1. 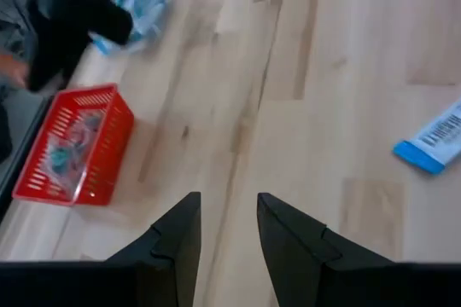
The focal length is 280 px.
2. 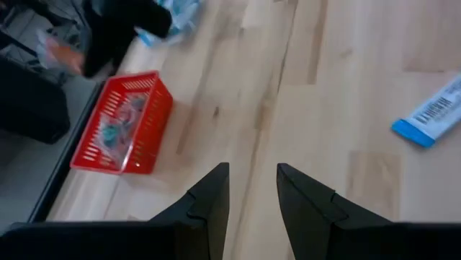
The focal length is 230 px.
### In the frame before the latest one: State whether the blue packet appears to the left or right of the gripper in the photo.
right

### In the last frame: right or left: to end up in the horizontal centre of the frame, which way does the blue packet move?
left

